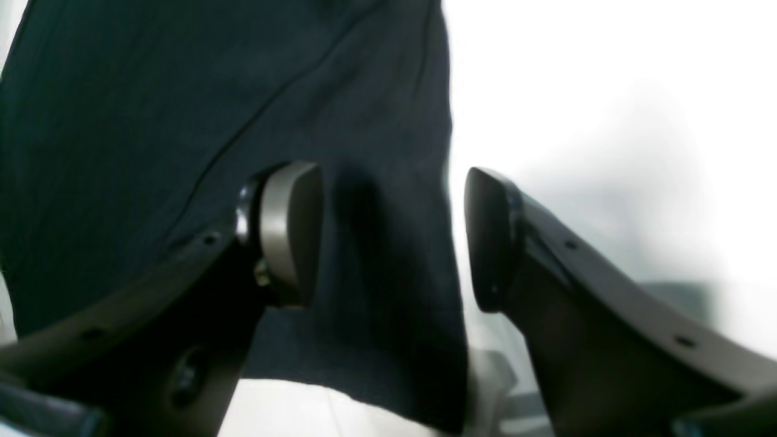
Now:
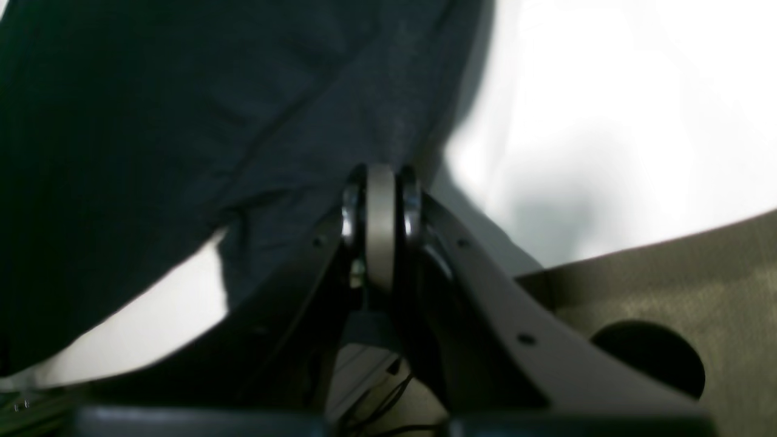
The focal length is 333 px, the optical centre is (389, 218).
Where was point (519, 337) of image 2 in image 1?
on the gripper
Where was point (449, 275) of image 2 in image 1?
on the gripper
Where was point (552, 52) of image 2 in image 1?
[585, 145]
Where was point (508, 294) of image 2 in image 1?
on the gripper
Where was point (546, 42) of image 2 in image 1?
[576, 132]
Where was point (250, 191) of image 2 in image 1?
hidden
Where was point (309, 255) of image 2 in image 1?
on the gripper
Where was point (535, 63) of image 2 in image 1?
[564, 158]
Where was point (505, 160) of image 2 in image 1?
hidden
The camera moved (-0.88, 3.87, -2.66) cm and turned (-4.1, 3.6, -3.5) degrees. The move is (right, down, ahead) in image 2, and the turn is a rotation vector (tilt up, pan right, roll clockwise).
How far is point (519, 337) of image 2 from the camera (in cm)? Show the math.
In image 1: it moves with the camera, so can't triangulate
Depth by eye ≈ 5.7 cm
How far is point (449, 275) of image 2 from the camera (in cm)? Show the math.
In image 1: it moves with the camera, so can't triangulate
Depth by eye ≈ 7.5 cm
